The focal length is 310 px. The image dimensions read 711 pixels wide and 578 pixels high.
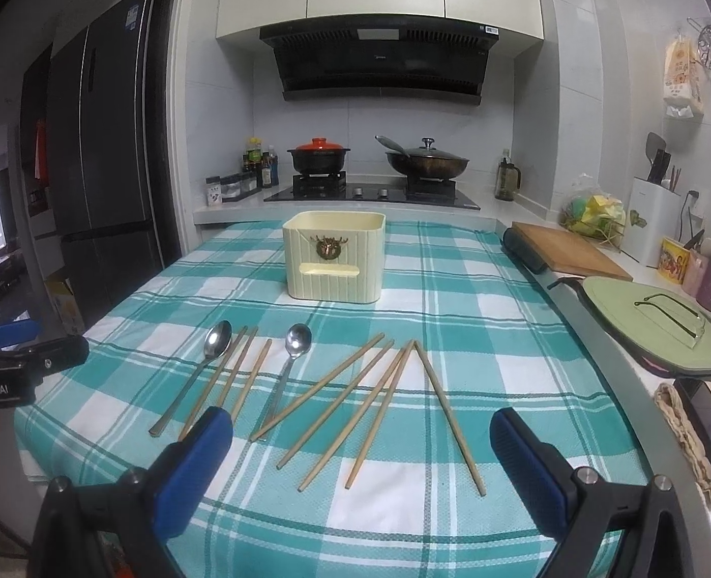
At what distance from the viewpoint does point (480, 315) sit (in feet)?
1.576

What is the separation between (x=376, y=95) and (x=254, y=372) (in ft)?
4.495

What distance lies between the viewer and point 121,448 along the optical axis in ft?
0.760

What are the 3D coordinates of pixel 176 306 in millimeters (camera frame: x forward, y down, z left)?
(511, 26, 332)

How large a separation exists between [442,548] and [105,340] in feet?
1.851

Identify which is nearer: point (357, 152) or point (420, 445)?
point (420, 445)

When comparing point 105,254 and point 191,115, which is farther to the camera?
point 105,254

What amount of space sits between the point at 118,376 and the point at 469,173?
151.4 centimetres

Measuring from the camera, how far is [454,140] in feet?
4.280

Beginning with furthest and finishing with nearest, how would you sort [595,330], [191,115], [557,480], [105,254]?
[105,254]
[191,115]
[595,330]
[557,480]

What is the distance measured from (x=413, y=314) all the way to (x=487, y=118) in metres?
1.250

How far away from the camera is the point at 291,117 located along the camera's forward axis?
4.432ft

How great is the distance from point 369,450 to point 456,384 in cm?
13.7

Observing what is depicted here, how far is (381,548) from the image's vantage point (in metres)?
0.173

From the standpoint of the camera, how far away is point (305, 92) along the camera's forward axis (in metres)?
1.216

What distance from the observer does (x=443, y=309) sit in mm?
499

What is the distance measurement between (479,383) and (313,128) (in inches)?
55.28

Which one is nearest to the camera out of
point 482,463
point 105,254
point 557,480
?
point 557,480

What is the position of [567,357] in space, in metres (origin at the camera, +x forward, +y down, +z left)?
(0.374, 0.094, -0.312)

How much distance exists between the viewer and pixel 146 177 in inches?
35.31

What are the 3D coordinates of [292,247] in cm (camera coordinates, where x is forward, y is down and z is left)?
(49.0, -6.8, 10.1)

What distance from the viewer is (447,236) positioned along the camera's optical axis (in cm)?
86.4

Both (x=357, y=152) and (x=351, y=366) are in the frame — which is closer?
(x=351, y=366)
